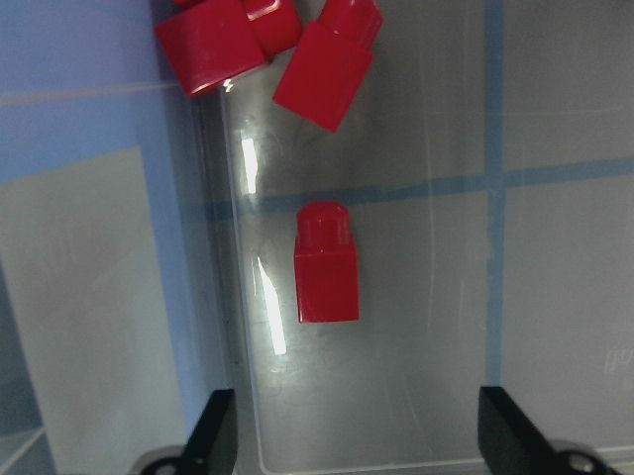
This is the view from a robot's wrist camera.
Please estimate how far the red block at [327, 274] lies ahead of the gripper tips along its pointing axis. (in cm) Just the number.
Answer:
6.5
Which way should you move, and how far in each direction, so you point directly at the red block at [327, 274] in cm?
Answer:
0.9 left; 3.3 up
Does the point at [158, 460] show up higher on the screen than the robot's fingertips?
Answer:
no
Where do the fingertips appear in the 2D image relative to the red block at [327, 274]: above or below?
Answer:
below
